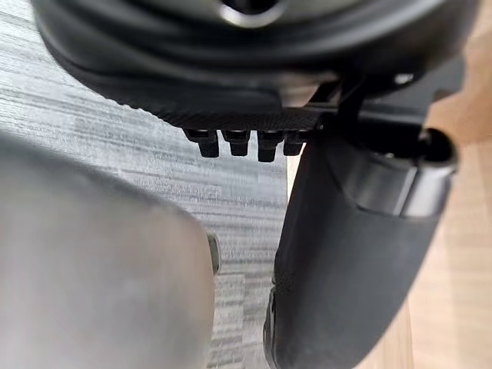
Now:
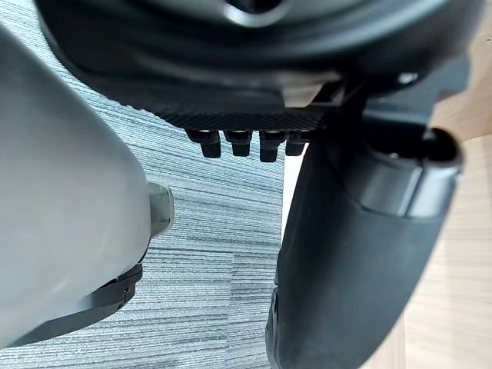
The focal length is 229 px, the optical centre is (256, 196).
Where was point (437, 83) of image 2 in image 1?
on the gripper
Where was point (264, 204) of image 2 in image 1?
[270, 221]
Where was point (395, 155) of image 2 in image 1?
on the gripper
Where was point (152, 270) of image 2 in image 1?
hidden
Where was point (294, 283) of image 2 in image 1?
on the gripper
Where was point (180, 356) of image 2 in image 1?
out of view
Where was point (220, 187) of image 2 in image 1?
[227, 207]
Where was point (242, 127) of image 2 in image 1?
on the gripper
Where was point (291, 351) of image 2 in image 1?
on the gripper
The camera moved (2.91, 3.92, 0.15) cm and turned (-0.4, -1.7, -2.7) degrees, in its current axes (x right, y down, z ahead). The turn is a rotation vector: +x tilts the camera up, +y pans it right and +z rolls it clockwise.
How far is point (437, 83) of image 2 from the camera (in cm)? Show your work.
Match in image 1: it moves with the camera, so can't triangulate
Depth by eye ~ 4.6 cm
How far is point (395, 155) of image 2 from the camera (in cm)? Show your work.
Match in image 1: it moves with the camera, so can't triangulate
Depth by eye ~ 4.2 cm
